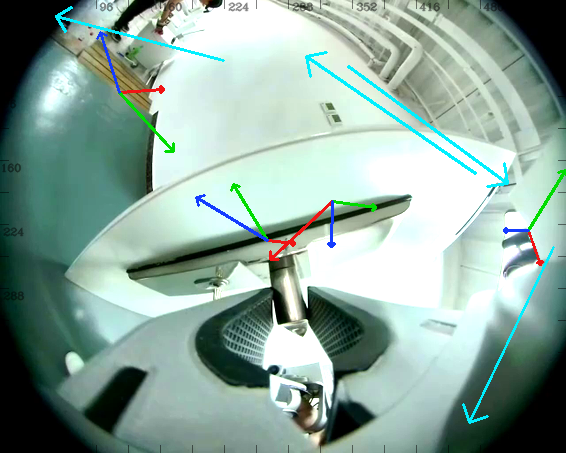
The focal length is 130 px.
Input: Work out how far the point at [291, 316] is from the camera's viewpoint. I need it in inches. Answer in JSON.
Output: {"value_in": 4.6}
